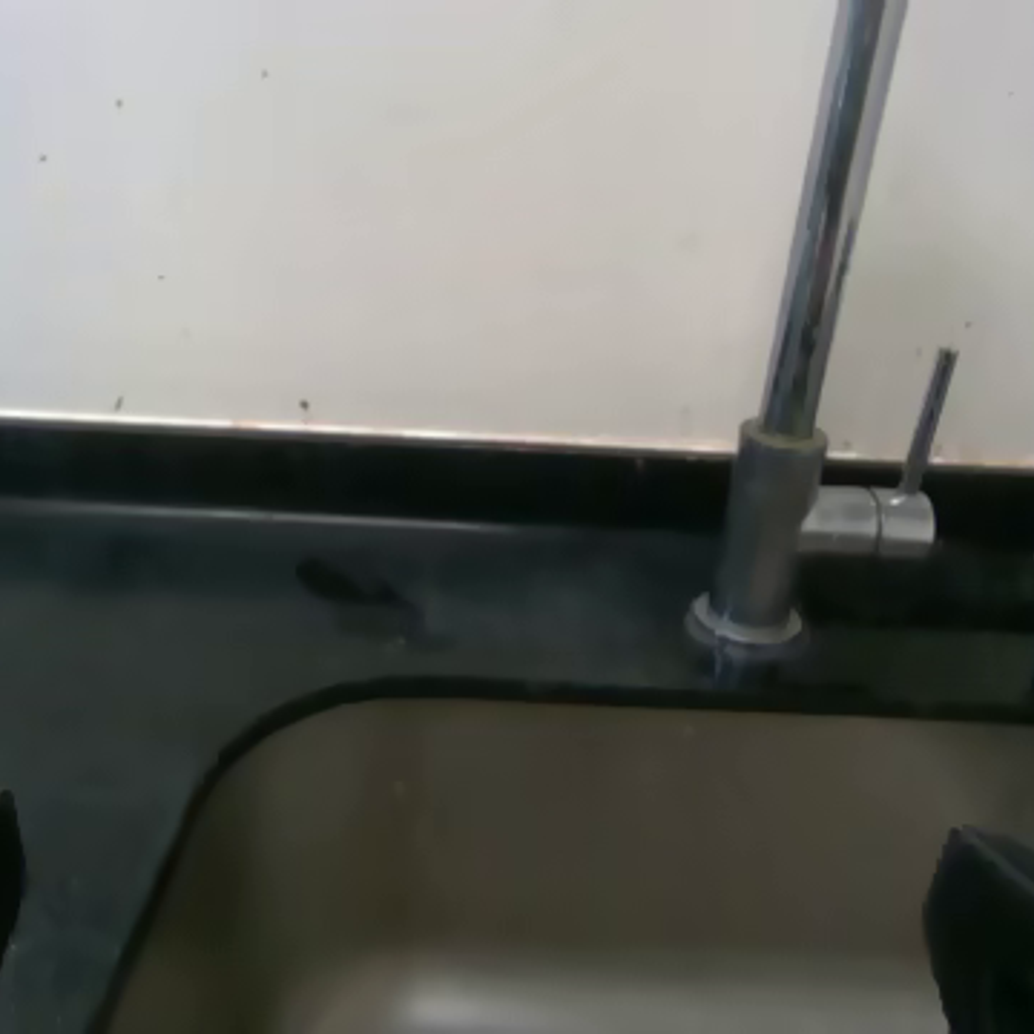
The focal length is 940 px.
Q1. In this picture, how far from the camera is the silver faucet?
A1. Approximately 39.9 centimeters.

